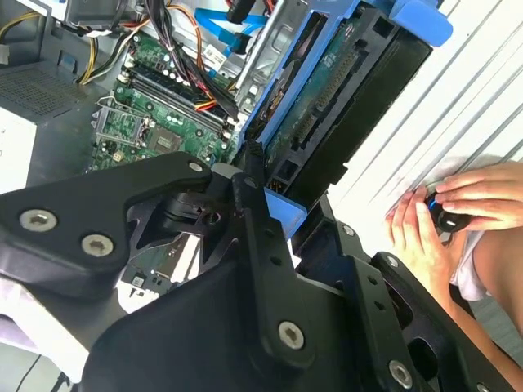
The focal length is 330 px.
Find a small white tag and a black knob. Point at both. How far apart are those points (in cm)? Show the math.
Small white tag: pixel (213, 55), depth ≈ 36.5 cm
Black knob: pixel (449, 222), depth ≈ 45.2 cm
Offset in the image plane ≈ 37.5 cm
Depth offset = 45.2 − 36.5 = 8.7 cm
Distance = √(offset in the image plane² + depth offset²) = √(37.5² + 8.7²) = 38.5 cm
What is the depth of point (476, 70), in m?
0.41
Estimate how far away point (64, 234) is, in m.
0.06
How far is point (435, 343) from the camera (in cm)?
9.1
